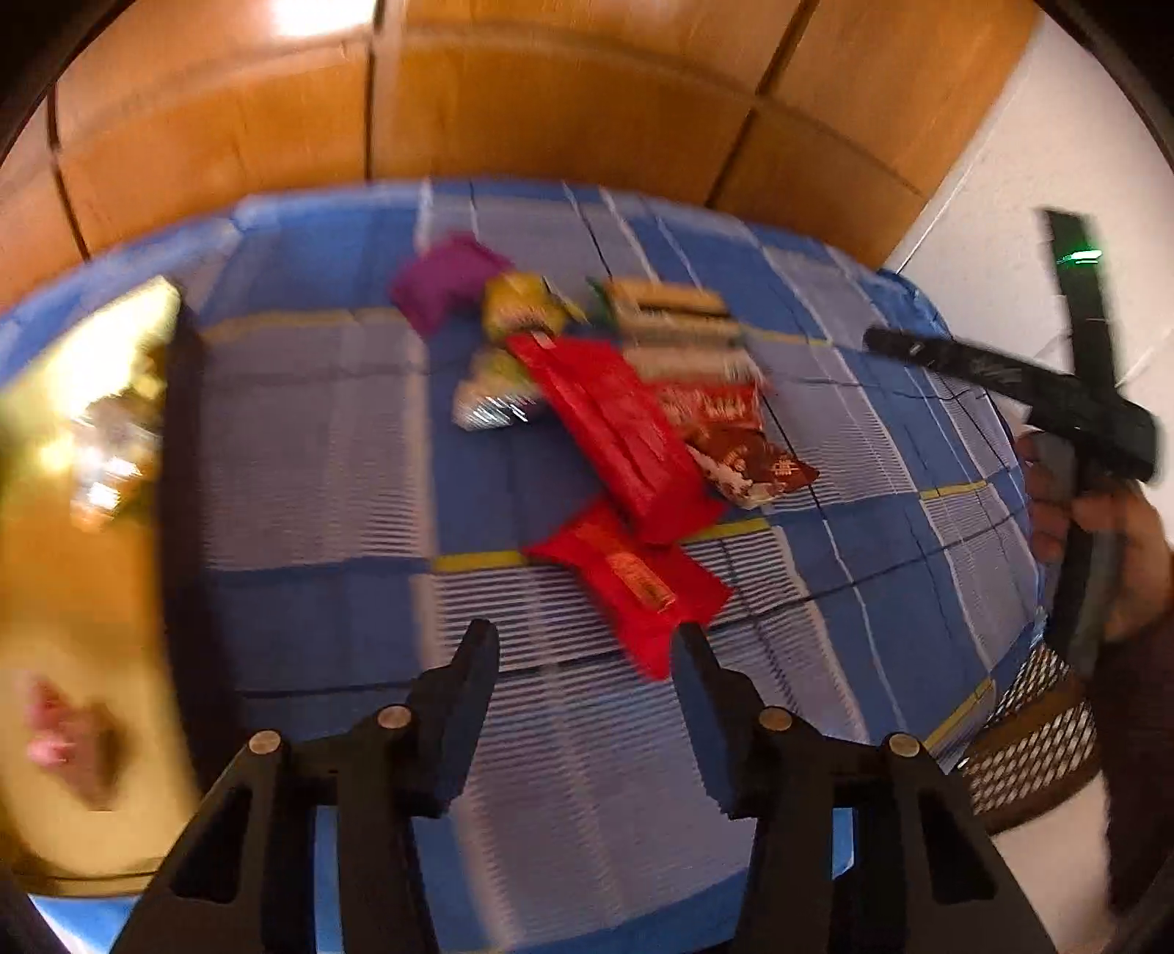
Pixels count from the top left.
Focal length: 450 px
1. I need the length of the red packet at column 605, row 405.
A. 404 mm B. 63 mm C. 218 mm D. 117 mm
D. 117 mm
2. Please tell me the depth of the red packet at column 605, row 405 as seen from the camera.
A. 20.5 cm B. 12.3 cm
A. 20.5 cm
